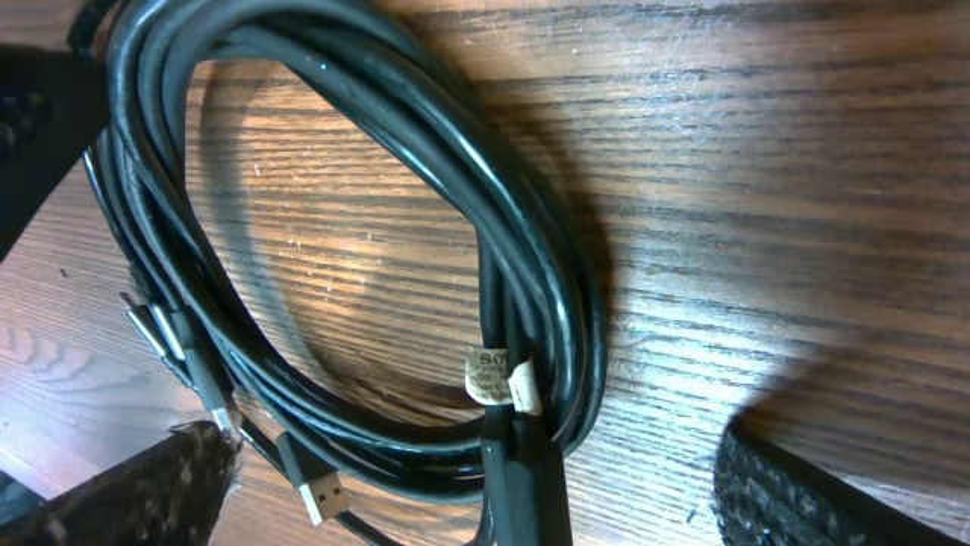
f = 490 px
tool tip to the small plug located at (311, 475) along axis = 43 millimeters
sideways and up-down fingertip shift to the small plug located at (311, 475) = left 54 millimeters, then down 54 millimeters
the white tag located at (487, 366) depth along approach from the fingertips = 10 millimeters
pre-approach fingertip alignment for the white tag located at (487, 366) = right 1 millimeter, then up 13 millimeters
